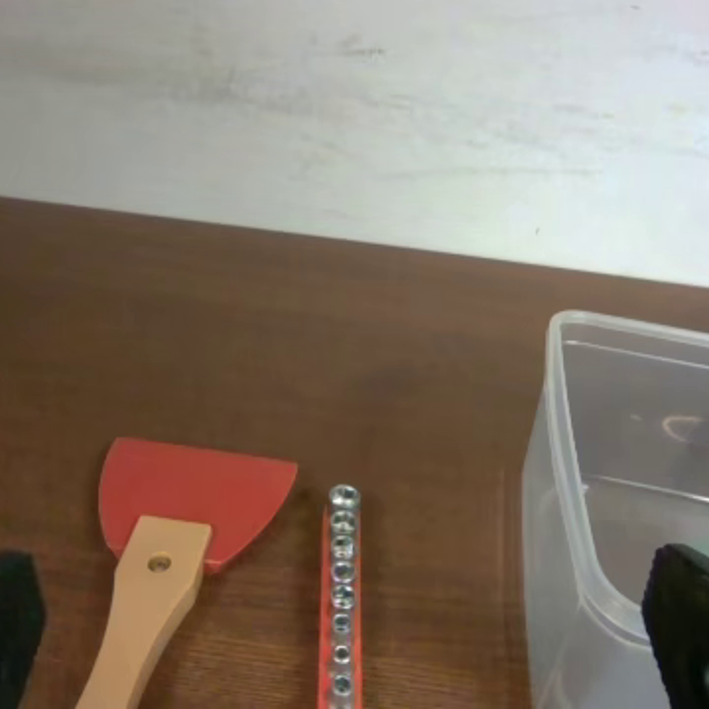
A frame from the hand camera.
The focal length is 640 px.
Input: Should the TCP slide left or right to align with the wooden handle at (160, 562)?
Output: left
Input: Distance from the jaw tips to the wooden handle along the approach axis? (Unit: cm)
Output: 13.7 centimeters
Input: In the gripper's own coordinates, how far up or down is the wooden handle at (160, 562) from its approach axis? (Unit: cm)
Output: 12.9 centimeters down
